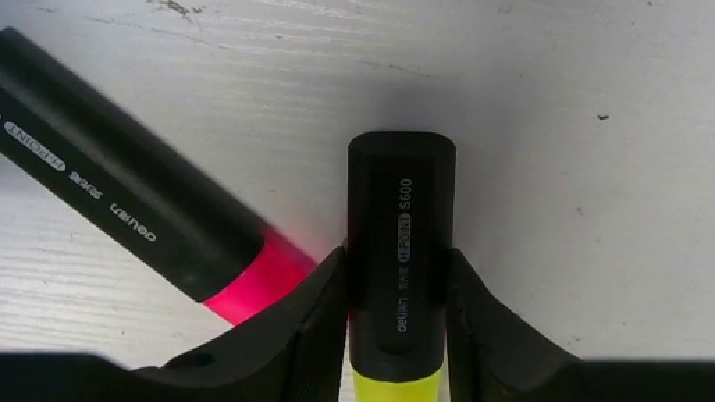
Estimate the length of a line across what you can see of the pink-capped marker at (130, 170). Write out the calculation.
Physical size ≈ 2.5 cm
Edges: (93, 222), (157, 136)
Size in pixels = √((157 − 93)² + (222 − 136)²) = 107 px
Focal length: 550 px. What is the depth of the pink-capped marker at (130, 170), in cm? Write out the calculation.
Distance = focal length × physical size / size in pixels = 550 × 2.5 / 107 = 12.9 cm
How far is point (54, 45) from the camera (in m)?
0.12
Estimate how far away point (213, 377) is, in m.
0.07
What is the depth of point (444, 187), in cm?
12.4
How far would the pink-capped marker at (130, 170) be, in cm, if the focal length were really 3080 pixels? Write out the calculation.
Distance = focal length × physical size / size in pixels = 3080 × 2.5 / 107 = 72.0 cm
